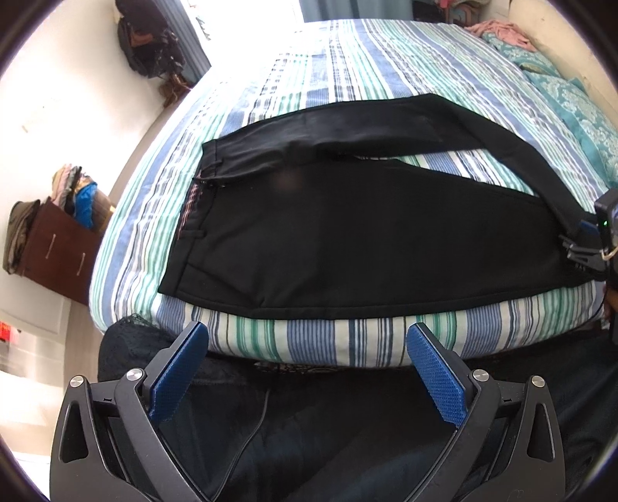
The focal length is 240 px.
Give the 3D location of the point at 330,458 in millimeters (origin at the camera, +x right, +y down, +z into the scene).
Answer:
(27, 230, 196)

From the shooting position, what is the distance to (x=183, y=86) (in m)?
1.682

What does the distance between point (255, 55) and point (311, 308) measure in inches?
41.98

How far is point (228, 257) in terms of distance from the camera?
28.3cm

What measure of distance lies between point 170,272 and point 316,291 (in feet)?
0.690

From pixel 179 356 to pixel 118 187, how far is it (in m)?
1.951

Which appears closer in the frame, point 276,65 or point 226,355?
point 226,355

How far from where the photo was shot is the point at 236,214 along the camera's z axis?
1.011 ft

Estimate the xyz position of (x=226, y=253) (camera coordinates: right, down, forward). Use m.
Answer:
(-0.099, -0.003, 0.286)

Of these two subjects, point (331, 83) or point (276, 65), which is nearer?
point (331, 83)

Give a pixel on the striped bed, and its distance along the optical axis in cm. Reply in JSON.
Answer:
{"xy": [347, 77], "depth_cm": 48.9}

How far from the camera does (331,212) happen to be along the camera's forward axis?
0.931ft

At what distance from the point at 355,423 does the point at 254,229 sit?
0.888 feet

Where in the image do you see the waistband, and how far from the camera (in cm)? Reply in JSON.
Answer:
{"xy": [189, 216], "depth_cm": 33.9}

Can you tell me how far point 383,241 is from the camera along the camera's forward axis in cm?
25.7

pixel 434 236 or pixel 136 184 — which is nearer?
pixel 434 236

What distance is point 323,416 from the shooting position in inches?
9.56

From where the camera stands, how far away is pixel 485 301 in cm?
20.7

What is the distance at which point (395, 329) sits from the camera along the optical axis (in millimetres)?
220
